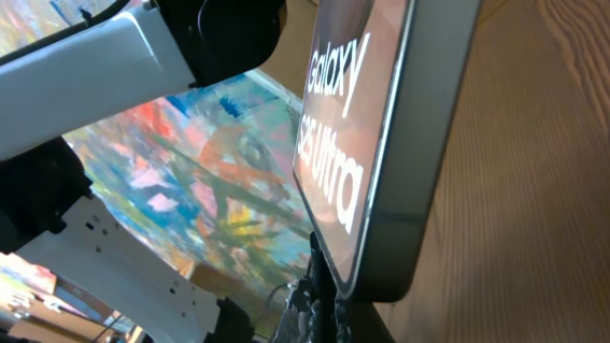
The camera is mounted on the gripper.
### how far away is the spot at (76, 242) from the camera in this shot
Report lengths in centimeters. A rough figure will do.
about 32cm

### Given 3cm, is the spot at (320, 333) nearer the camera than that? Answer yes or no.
no

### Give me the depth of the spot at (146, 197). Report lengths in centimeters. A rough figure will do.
about 133cm

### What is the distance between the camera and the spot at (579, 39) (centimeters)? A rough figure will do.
about 38cm

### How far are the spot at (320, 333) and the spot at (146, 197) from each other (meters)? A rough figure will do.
about 1.40m

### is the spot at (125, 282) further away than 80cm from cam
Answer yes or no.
no

